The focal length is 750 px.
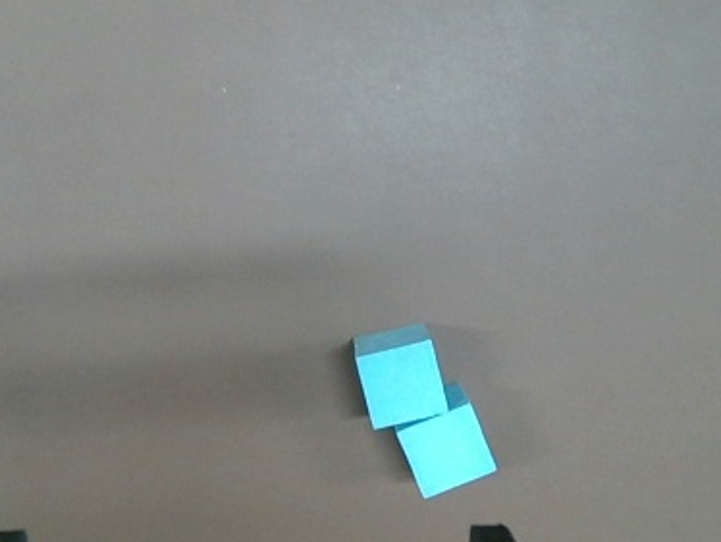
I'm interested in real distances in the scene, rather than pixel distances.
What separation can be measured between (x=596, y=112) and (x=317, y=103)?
0.220 m

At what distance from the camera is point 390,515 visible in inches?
25.28

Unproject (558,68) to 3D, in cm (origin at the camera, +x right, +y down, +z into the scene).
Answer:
(15.3, -15.8, 59.4)

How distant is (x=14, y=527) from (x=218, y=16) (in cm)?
46.9

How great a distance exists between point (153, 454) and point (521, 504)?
31.6cm

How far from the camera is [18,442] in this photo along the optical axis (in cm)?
61.8

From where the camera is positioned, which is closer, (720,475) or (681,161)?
(681,161)

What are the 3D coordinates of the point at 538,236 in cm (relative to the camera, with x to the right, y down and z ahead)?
(14.2, -2.8, 61.2)

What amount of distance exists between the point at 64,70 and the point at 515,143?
364 millimetres

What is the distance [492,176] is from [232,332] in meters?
0.246

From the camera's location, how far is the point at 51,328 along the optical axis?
60.5 centimetres

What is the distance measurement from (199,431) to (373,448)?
0.483ft

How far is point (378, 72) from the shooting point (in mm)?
588

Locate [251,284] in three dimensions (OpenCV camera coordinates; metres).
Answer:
(-0.090, 0.011, 0.608)

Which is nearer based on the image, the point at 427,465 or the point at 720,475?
the point at 427,465

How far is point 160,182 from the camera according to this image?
0.592m

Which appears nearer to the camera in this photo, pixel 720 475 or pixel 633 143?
pixel 633 143

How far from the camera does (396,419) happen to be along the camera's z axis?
1.856 ft

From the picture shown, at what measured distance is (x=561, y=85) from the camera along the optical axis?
0.596 metres

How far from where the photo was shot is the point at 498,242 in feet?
2.007

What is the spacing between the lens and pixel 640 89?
59.9 cm
